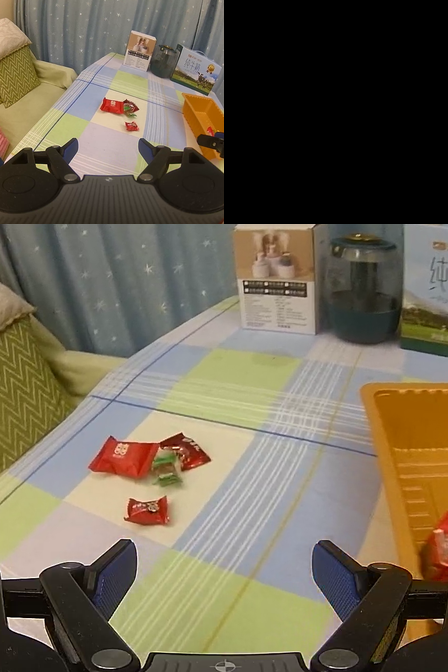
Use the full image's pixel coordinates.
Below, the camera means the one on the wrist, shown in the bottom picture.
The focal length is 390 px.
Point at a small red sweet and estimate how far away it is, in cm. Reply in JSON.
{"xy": [148, 511], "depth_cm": 34.5}
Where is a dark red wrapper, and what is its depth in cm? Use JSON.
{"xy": [187, 451], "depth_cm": 40.6}
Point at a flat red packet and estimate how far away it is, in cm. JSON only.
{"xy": [122, 457], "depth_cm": 39.9}
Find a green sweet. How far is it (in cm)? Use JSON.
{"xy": [166, 472], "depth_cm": 38.7}
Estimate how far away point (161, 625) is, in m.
0.273
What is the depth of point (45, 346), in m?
1.229
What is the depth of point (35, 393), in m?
1.055
